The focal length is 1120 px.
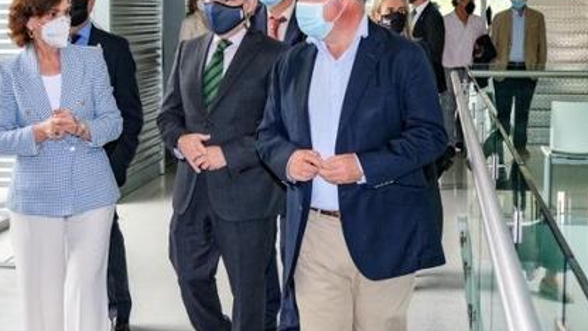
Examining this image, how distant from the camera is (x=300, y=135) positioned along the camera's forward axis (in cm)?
361

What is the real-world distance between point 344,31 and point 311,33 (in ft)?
0.41

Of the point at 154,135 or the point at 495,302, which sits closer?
the point at 495,302

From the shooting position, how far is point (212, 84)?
4352mm

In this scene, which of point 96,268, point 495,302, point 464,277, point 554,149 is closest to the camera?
point 495,302

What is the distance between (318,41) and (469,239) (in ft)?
8.44

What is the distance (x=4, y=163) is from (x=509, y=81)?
4.21 metres

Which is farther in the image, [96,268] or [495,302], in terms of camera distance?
[96,268]

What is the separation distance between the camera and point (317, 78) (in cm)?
365

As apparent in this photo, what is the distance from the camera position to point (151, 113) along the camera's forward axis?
1131 centimetres

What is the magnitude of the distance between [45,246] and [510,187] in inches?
67.9

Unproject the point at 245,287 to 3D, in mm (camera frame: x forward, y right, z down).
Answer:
(4406, -190, 478)

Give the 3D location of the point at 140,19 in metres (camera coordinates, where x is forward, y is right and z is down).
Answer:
(10.98, -1.50, -1.44)

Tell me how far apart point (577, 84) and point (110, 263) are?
19.7 feet

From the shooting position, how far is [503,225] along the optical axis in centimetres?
240

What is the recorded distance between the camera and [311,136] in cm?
361

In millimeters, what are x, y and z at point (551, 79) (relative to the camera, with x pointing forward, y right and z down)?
(10029, 2326, -771)

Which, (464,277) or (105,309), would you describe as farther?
(464,277)

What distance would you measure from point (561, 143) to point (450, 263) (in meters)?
3.55

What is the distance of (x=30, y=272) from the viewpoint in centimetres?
424

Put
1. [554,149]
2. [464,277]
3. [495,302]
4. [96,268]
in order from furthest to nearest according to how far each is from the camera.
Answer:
[554,149] → [464,277] → [96,268] → [495,302]

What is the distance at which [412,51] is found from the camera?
11.7ft

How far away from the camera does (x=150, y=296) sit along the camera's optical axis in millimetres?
6404
